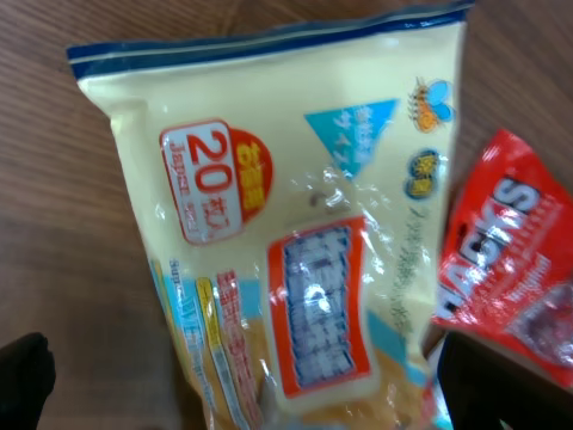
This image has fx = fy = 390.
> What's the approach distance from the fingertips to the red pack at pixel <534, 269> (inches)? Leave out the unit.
4.3
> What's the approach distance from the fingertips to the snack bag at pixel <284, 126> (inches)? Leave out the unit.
2.1
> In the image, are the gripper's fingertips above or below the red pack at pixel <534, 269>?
below
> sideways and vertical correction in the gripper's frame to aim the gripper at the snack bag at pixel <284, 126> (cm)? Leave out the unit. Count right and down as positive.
[1.3, -4.3]
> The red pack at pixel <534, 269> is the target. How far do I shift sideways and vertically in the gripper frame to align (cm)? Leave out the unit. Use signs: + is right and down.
[16.2, 5.0]
